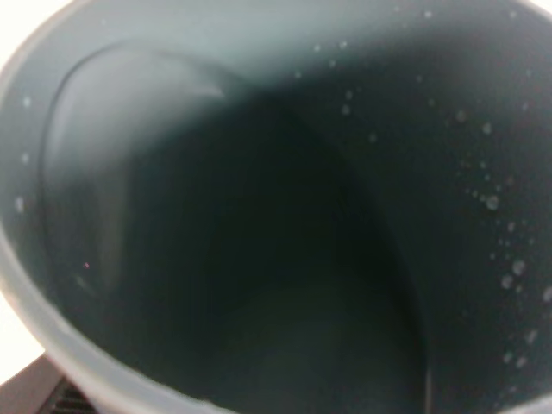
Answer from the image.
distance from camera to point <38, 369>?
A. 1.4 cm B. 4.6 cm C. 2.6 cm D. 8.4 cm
D
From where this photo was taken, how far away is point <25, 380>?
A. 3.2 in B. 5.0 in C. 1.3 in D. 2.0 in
A
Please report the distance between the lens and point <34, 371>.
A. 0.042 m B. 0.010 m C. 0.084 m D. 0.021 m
C
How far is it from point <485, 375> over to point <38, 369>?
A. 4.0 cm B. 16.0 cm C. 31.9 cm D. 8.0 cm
D
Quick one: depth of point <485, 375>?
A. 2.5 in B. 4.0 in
B
